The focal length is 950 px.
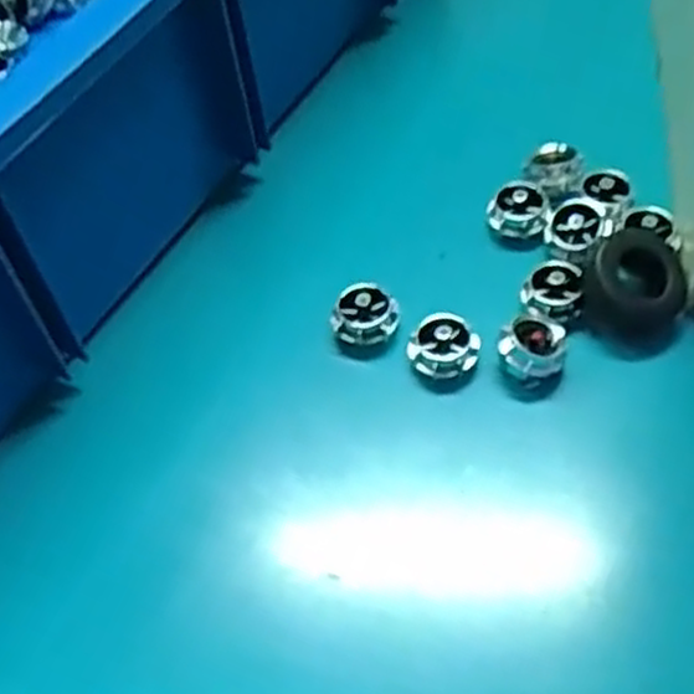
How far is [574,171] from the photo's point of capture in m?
0.404

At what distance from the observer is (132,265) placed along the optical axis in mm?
427

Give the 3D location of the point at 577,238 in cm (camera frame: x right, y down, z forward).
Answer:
(9.3, -4.3, 37.9)

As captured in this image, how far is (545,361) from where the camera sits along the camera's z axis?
34.0cm

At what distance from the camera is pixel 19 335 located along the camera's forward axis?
0.350 meters

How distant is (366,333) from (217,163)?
124mm

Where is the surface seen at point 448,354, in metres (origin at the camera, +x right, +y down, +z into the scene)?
(0.038, 0.003, 0.351)

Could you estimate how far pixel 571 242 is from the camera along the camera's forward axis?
0.379 meters

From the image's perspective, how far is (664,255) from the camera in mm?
355

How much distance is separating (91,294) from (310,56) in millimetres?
160

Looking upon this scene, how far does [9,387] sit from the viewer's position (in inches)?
14.45

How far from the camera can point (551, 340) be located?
1.131ft

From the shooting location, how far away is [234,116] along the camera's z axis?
41.9 cm

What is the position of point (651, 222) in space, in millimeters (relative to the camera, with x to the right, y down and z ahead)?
(121, -49, 374)
